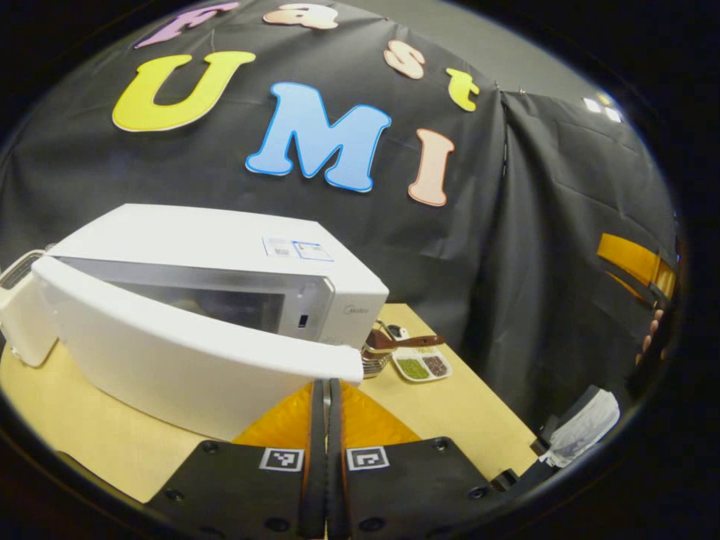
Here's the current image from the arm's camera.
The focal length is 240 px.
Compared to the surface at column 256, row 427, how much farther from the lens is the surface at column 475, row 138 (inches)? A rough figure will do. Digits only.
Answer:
26
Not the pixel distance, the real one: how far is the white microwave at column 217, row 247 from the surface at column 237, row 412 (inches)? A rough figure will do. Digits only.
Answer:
8
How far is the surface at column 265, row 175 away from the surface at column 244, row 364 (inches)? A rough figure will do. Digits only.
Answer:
21
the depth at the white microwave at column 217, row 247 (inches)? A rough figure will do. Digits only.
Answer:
10
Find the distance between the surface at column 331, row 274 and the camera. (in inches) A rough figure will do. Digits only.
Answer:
11
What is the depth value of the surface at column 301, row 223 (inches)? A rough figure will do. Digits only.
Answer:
18
